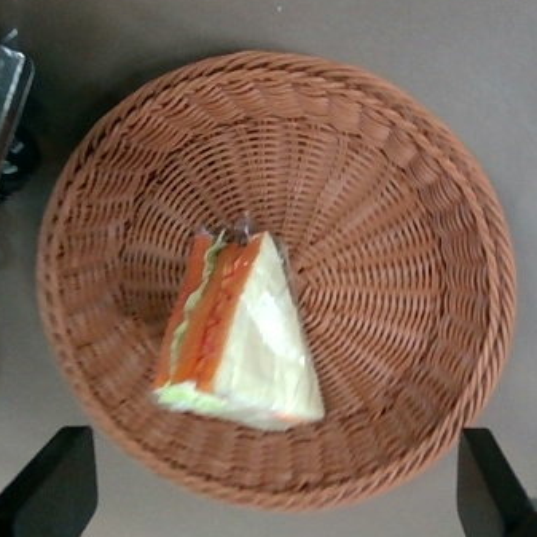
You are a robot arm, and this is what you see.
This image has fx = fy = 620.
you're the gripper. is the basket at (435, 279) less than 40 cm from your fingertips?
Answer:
yes
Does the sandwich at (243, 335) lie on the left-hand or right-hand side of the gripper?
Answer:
Left for the sandwich at (243, 335).
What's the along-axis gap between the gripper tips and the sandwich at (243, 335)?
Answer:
The sandwich at (243, 335) is 16.9 cm ahead.
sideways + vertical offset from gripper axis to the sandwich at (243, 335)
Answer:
Shift 3.3 cm left and 2.8 cm down.
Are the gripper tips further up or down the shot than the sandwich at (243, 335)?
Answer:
In the shot, the gripper tips appear further down.
